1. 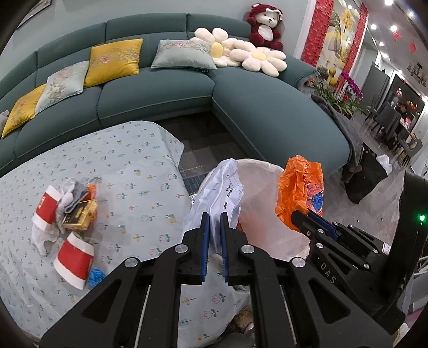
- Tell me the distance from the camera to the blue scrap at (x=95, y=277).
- 0.172 metres
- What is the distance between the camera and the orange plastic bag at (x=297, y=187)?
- 0.212 metres
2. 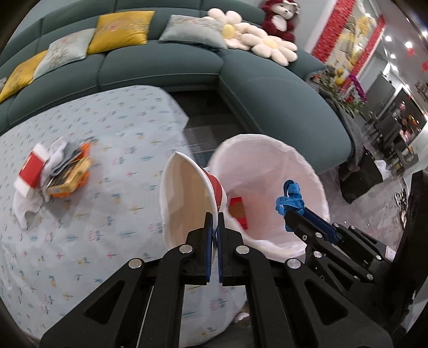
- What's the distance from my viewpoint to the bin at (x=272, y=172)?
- 0.393 metres
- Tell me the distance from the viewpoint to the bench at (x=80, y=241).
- 0.164 metres
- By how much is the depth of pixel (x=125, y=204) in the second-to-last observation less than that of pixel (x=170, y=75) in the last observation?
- 0.443 metres
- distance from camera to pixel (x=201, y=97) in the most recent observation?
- 1.171 metres
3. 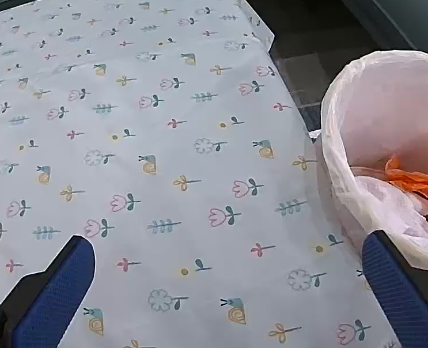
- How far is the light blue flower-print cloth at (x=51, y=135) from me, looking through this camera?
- 0.313 metres
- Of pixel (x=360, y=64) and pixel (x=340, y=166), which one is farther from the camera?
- pixel (x=360, y=64)
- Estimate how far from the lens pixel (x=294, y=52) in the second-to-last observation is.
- 1.018 metres
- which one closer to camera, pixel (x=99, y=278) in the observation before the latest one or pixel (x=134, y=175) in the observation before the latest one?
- pixel (x=99, y=278) in the observation before the latest one
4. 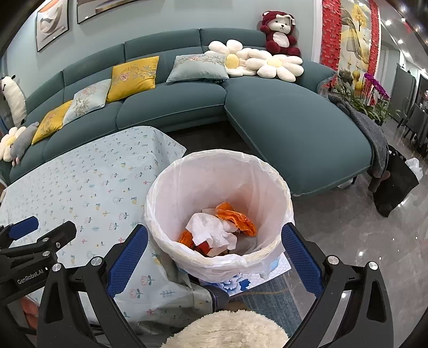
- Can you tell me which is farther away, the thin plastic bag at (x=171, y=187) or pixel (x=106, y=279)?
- the thin plastic bag at (x=171, y=187)
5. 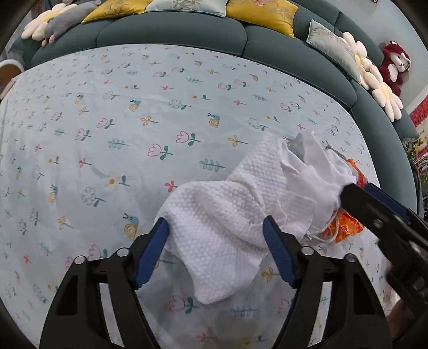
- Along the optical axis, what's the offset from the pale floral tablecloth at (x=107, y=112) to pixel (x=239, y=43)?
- 0.360 metres
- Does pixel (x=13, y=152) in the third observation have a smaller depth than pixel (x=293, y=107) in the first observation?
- yes
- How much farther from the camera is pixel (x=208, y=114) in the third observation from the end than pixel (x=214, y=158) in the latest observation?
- 0.162 metres
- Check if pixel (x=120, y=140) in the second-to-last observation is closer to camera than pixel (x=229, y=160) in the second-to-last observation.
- no
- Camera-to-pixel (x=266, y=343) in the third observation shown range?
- 0.215 metres
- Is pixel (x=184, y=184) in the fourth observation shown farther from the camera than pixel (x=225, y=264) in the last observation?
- yes
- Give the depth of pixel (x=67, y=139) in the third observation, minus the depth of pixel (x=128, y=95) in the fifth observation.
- 0.140 metres
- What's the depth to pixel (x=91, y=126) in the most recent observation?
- 0.143 metres
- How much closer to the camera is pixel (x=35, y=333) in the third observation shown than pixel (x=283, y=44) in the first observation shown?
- 1.186 metres
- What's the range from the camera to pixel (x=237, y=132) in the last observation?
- 0.177 metres
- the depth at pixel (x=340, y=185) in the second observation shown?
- 1.053 metres
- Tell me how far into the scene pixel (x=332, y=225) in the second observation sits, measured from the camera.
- 0.126 metres
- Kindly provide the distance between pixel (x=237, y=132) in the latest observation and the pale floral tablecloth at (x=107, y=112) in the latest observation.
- 0.156 metres
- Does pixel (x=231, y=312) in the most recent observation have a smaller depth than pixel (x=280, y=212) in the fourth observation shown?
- yes
